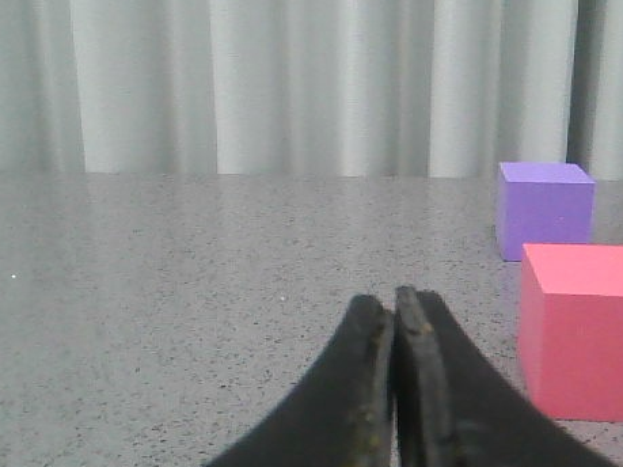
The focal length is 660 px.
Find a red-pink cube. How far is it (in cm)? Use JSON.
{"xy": [603, 311], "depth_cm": 27.8}
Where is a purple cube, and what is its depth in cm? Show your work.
Location: (543, 198)
Opposite edges: (497, 210), (591, 213)
Span in the image = √((591 − 497)² + (213 − 210)²) = 94 px
True span ≈ 6.5 cm
Distance = focal length × true span / span in the image = 660 × 6.5 / 94 = 45.6 cm
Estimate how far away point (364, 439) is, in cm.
7.2
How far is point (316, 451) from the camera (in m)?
0.07
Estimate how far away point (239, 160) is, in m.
0.72
